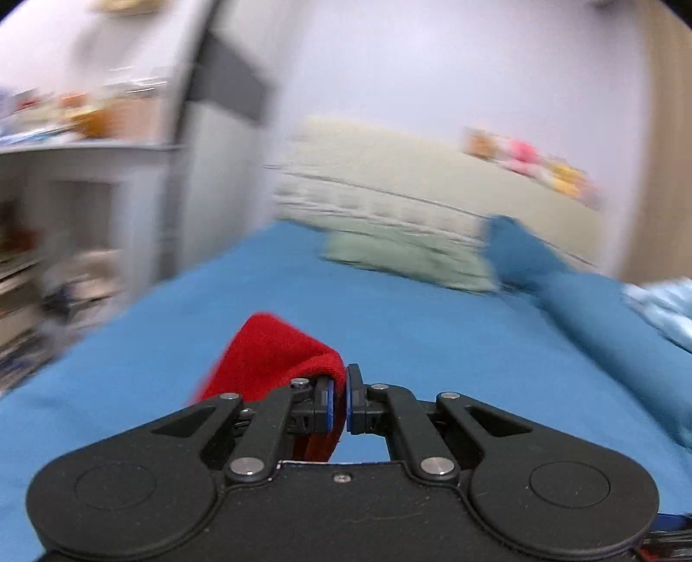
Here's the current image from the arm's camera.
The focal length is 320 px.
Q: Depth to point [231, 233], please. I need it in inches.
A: Maybe 56.1 inches.
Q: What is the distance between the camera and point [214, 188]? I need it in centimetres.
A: About 113.0 centimetres from the camera.
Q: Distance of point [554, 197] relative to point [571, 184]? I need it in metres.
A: About 0.191 metres apart.
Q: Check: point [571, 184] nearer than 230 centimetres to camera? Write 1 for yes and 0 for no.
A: 1
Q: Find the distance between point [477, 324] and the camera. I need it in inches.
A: I'd estimate 34.9 inches.
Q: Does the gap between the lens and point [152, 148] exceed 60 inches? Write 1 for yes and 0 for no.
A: 0
